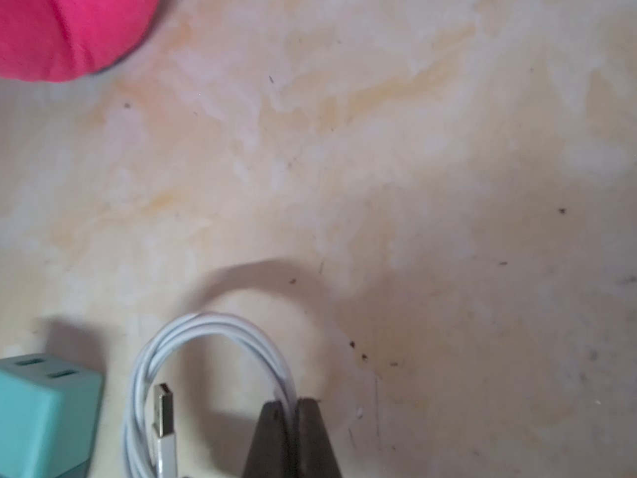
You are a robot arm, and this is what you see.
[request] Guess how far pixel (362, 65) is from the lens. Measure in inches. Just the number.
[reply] 5.1
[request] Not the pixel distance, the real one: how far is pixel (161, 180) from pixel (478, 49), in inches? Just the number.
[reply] 5.2
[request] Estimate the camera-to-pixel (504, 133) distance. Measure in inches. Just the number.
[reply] 4.7
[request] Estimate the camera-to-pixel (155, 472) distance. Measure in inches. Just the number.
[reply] 4.1
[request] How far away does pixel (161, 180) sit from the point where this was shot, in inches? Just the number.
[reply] 5.6
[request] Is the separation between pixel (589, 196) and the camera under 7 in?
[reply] Yep.
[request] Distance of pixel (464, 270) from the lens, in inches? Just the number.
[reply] 4.5
